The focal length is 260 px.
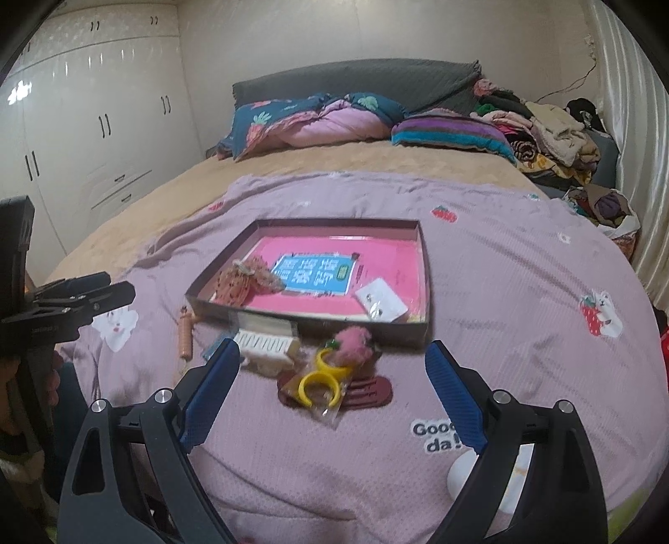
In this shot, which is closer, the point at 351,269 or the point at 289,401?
the point at 289,401

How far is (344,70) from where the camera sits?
5.236 ft

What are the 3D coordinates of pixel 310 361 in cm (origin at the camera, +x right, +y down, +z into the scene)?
(-2.3, 9.1, 25.9)

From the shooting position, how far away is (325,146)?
4.090ft

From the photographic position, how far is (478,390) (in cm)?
7.3

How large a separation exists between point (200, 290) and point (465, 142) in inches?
47.93

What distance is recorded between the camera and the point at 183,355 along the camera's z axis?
270 millimetres

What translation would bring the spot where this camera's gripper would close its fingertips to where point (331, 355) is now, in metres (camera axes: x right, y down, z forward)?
(-0.002, 0.041, 0.109)

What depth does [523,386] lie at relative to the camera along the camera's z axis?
18.8 centimetres

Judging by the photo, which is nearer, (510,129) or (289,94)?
(510,129)

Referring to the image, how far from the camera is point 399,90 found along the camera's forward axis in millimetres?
1573

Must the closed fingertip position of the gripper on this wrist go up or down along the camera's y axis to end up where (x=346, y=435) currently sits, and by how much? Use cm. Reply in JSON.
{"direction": "down", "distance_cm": 10.4}

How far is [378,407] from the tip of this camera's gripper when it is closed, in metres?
0.12

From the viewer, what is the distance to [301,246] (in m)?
0.44

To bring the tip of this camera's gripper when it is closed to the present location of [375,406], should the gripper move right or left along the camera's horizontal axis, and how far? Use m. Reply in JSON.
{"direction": "right", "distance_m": 0.038}

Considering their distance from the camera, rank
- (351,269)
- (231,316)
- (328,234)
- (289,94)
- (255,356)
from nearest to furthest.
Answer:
(255,356) < (231,316) < (351,269) < (328,234) < (289,94)

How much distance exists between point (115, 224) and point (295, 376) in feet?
3.80

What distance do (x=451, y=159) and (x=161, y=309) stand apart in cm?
105.3

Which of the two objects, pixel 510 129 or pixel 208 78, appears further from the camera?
pixel 208 78

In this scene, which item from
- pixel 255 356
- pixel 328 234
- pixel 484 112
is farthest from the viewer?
pixel 484 112

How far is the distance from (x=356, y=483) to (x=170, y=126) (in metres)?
3.05

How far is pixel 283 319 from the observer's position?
265 millimetres

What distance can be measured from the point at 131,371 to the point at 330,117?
1412 millimetres

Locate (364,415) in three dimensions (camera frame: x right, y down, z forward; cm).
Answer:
(2.9, 12.7, 20.7)

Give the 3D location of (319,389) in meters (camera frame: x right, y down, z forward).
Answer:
(-0.012, 0.108, 0.224)

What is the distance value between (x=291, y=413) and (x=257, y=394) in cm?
4.2

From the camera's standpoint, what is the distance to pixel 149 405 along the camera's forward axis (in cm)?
6.1
